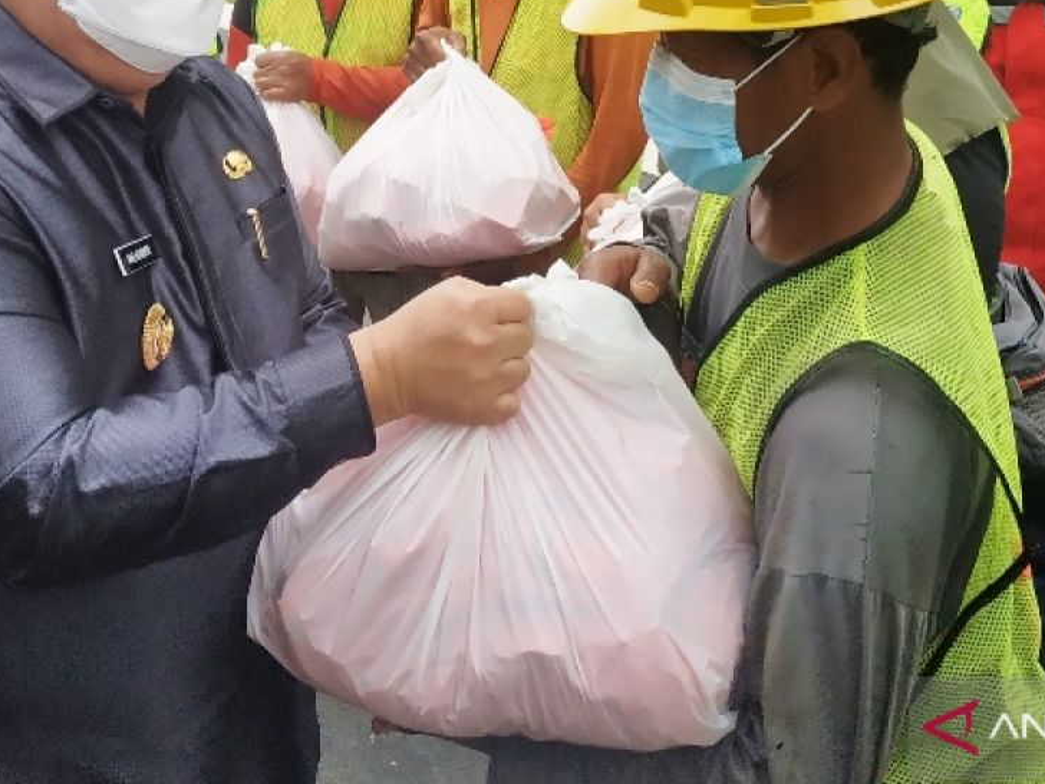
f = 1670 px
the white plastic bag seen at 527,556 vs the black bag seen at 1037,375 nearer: white plastic bag
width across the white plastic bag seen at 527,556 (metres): 0.34
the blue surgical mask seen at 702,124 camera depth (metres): 1.26
